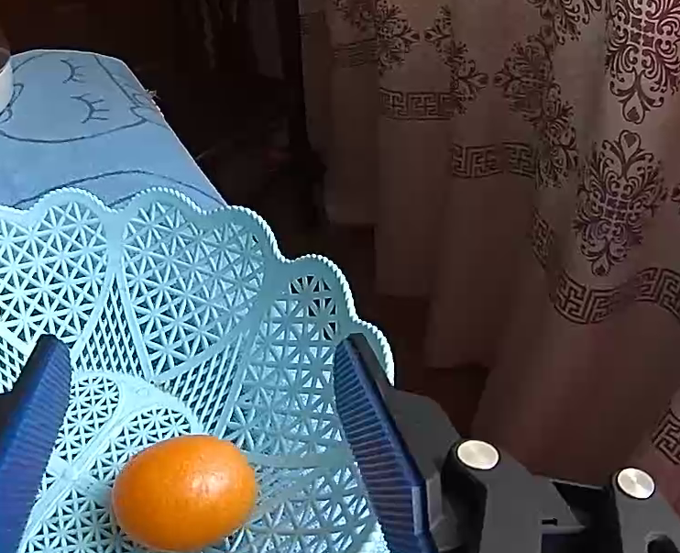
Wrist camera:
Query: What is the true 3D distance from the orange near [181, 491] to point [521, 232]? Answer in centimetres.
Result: 70.4
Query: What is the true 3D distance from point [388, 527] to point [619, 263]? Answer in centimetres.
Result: 50.3
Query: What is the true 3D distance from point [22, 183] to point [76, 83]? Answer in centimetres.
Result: 16.4
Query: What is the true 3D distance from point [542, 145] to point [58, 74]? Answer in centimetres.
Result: 50.8
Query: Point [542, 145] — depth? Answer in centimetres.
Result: 58.8
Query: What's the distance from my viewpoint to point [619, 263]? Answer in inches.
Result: 20.0
